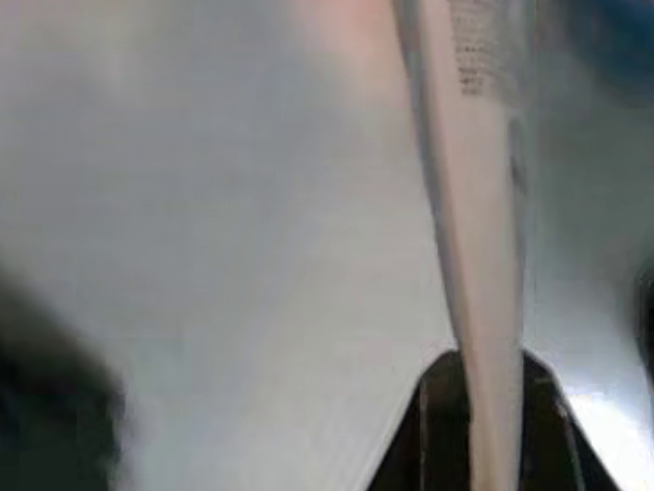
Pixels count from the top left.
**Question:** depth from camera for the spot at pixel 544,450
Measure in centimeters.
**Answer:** 7.5 cm

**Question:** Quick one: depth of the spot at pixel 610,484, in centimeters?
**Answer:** 7.3 cm

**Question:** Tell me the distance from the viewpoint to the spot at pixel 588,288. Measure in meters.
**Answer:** 0.577 m

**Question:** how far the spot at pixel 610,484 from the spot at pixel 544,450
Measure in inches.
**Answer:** 0.3 in

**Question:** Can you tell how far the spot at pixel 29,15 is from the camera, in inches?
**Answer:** 33.7 in

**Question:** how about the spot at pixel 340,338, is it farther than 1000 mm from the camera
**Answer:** No

